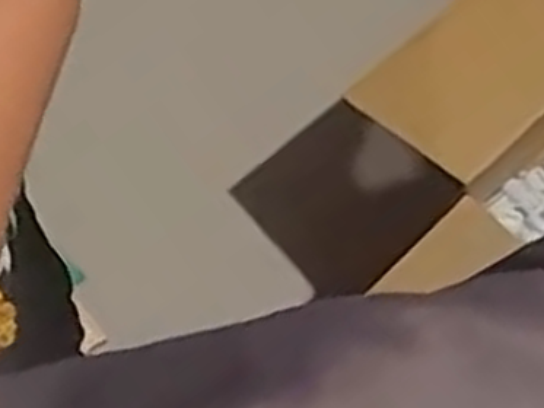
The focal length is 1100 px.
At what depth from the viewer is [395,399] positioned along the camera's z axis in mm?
340

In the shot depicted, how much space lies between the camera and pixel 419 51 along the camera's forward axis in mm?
1105

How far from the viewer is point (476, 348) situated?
35.1cm

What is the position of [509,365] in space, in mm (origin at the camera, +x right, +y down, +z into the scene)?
(73, 50, 348)

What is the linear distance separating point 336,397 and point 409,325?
37mm

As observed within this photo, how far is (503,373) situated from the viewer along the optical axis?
34.7 centimetres

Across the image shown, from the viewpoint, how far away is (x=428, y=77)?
1102 millimetres

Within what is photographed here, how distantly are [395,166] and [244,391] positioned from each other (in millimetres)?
630

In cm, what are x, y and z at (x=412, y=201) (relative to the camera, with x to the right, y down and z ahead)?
(11.7, -0.1, 95.0)

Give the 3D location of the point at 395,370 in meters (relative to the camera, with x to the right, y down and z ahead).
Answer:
(0.038, 0.052, 0.344)

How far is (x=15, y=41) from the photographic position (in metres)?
0.322

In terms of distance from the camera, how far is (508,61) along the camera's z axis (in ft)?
3.482

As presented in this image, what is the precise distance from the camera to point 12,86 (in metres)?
0.316

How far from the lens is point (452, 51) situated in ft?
3.566
